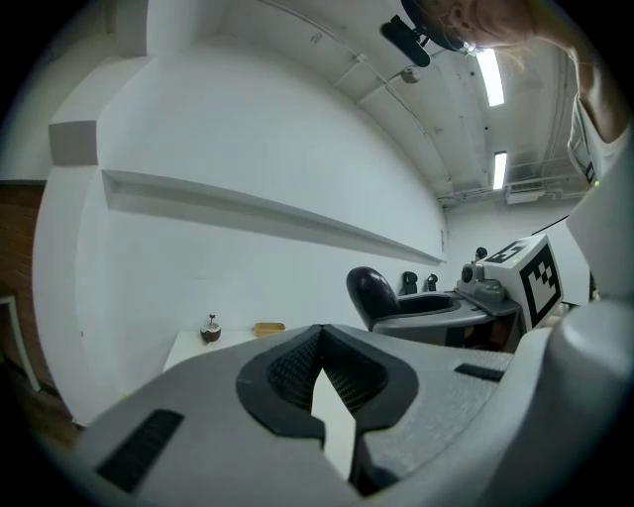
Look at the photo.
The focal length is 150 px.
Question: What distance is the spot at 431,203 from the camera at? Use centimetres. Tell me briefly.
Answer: 284.8 cm, roughly.

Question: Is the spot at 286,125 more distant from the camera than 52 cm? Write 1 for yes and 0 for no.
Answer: 1

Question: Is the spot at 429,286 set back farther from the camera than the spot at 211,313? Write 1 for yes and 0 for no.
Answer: 1

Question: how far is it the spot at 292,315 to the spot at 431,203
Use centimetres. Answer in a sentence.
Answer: It comes to 366.2 cm.

